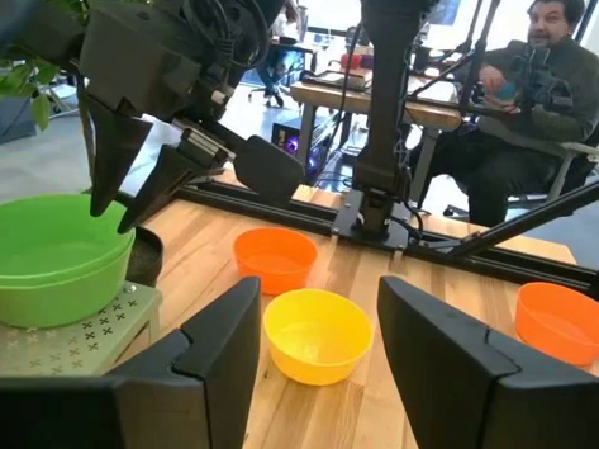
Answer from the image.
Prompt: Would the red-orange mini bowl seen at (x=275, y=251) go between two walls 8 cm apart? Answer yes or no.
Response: no

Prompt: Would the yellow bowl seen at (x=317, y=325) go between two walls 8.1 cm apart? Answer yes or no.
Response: no

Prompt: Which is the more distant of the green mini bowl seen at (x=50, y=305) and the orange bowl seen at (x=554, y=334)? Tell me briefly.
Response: Looks like the orange bowl.

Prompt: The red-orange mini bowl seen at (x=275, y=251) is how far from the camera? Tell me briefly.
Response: 62.3 cm from the camera.

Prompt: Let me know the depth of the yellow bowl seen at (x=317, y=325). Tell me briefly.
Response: The camera is 49.9 cm from the yellow bowl seen at (x=317, y=325).

